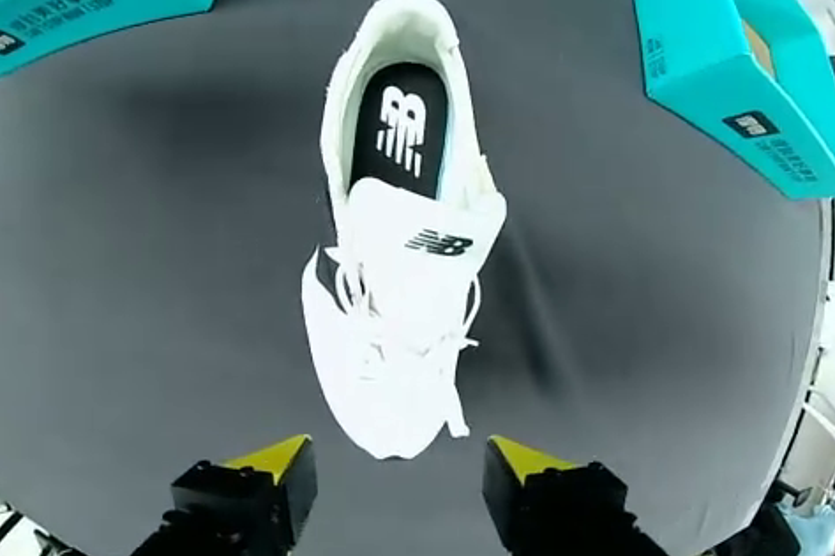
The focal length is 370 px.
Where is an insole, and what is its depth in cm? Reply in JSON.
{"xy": [403, 108], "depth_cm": 21.4}
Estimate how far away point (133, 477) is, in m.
0.279
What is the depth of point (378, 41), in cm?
16.6
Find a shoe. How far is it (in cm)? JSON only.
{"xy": [419, 212], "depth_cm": 16.0}
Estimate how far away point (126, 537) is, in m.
0.290
